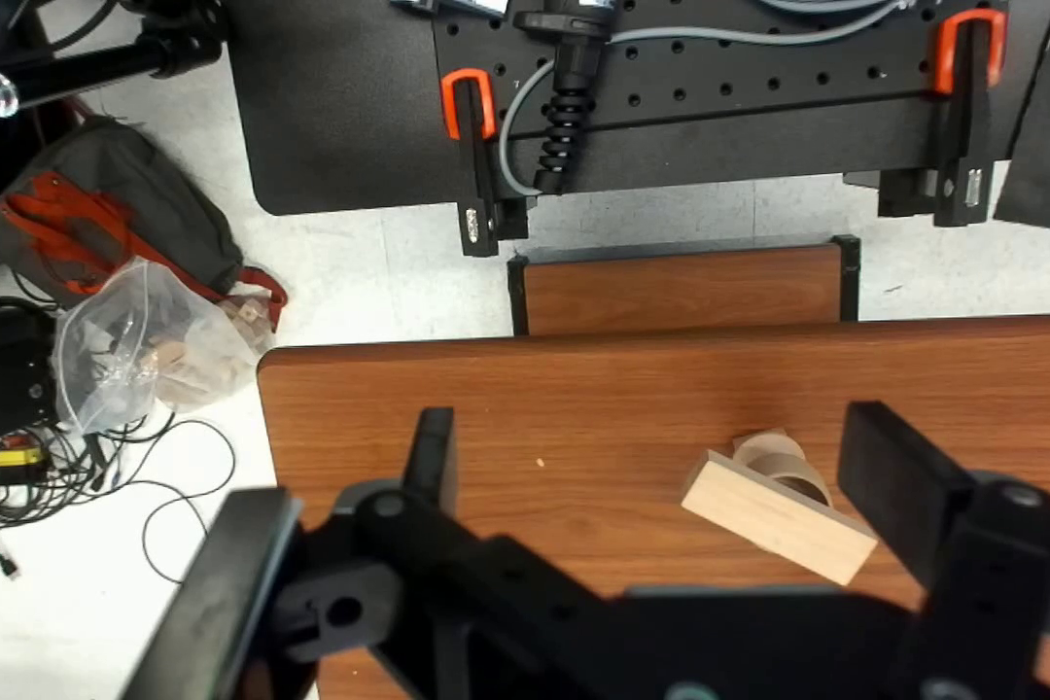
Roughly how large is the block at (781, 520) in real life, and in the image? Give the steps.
Actual size: about 9.6 cm
Opposite edges: (690, 476), (864, 561)
Size in the image = sqrt((864 - 690)^2 + (561 - 476)^2) = 194 px
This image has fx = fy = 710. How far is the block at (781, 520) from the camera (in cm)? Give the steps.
Distance = focal length * actual size / size in the image = 710 * 9.6 / 194 = 35.1 cm
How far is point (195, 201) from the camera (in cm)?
128.5
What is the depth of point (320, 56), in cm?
44.6
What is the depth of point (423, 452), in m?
0.134
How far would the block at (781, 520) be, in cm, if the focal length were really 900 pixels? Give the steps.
Distance = focal length * actual size / size in the image = 900 * 9.6 / 194 = 44.5 cm
